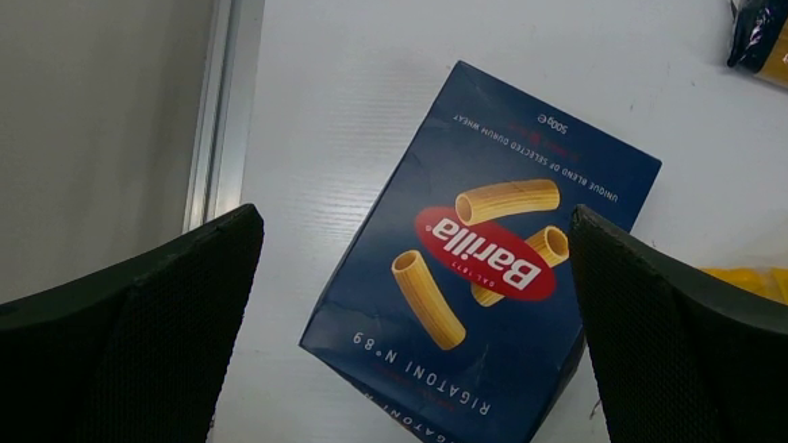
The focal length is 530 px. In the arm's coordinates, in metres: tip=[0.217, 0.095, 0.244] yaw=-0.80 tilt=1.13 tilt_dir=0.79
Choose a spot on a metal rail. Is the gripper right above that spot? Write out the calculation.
Metal rail: at (230, 29)
Where the gripper would land: (435, 251)
Offset right in the image ≈ -0.170 m
Offset up in the image ≈ 0.179 m
Image right, in the arm's axes = (cos(yaw), sin(yaw)) = (cos(-0.80), sin(-0.80)) = (0.697, -0.717)
Image up, in the arm's axes = (-sin(yaw), cos(yaw)) = (0.717, 0.697)
Move = offset right · image right + offset up · image up = -0.170 · (0.697, -0.717) + 0.179 · (0.717, 0.697) = (0.010, 0.247) m
Target = tip + move = (0.217, 0.095) + (0.010, 0.247) = (0.227, 0.342) m
Distance to move = √(0.010² + 0.247²) = 0.247 m
Lined up (within 0.02 m)? 0.247 ≥ 0.02, so no
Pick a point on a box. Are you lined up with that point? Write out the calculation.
Box: at (484, 265)
Where the gripper would land: (435, 251)
Offset right in the image ≈ 0.028 m
Offset up in the image ≈ -0.007 m
Image right, in the arm's axes = (cos(yaw), sin(yaw)) = (cos(-0.80), sin(-0.80)) = (0.697, -0.717)
Image up, in the arm's axes = (-sin(yaw), cos(yaw)) = (0.717, 0.697)
Move = offset right · image right + offset up · image up = 0.028 · (0.697, -0.717) + (-0.007) · (0.717, 0.697) = (0.014, -0.025) m
Target = tip + move = (0.217, 0.095) + (0.014, -0.025) = (0.231, 0.070) m
Distance to move = √(0.014² + (-0.025)²) = 0.029 m
Lined up (within 0.02 m)? 0.029 ≥ 0.02, so no
